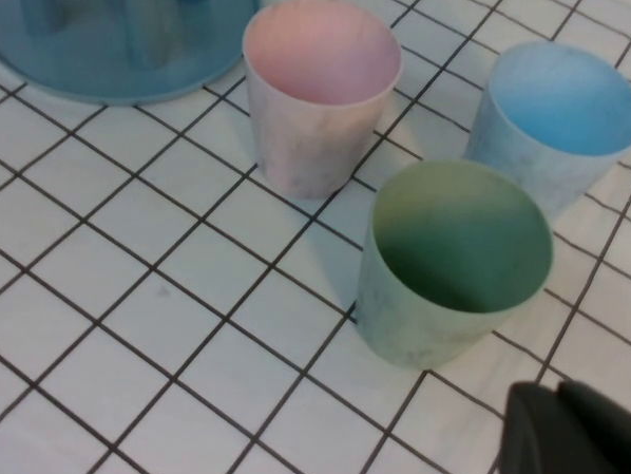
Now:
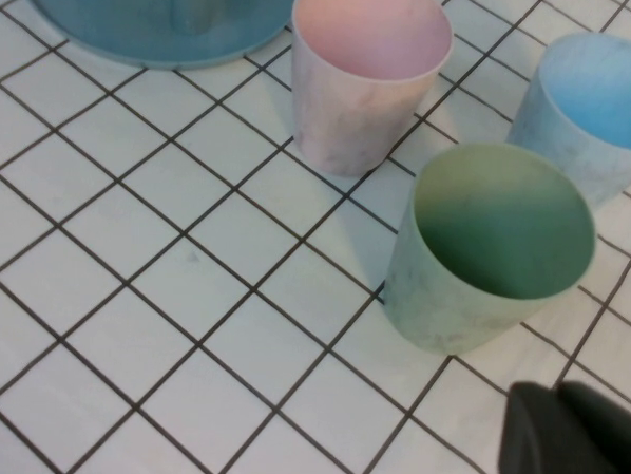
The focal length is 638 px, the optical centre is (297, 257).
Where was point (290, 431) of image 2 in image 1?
[270, 459]
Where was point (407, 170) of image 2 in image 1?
[372, 188]
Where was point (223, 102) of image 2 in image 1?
[185, 134]
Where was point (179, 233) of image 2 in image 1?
[148, 268]
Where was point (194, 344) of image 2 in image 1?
[169, 379]
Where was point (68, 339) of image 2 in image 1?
[41, 384]
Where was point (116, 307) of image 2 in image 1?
[88, 348]
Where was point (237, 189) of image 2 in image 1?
[204, 220]
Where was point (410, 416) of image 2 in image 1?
[390, 434]
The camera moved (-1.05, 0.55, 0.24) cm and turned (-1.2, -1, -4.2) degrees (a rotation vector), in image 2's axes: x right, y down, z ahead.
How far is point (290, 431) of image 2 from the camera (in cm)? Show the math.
Match in image 1: (270, 459)
Lens distortion: small
Corrected for the turn = (270, 459) rotated by (1.2, 1, 4.2) degrees = (267, 442)
Disparity in x = 267 − 290 = -23 px
Pixels from centre = 267 − 297 = -30 px
Depth = (focal length × move right − pixels from centre × move ahead) / disparity = (638 × (-1.05) − (-30) × 0.24) / (-23) = (-669.9 − (-7.2)) / (-23) = -662.7 / (-23) = 28.8 cm
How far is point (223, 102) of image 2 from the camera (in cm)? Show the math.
Match in image 1: (185, 134)
Lens distortion: small
Corrected for the turn = (185, 134) rotated by (1.2, 1, 4.2) degrees = (206, 113)
Disparity in x = 206 − 223 = -17 px
Pixels from centre = 206 − 297 = -91 px
Depth = (focal length × move right − pixels from centre × move ahead) / disparity = (638 × (-1.05) − (-91) × 0.24) / (-17) = (-669.9 − (-21.84)) / (-17) = -648.06 / (-17) = 38.1 cm
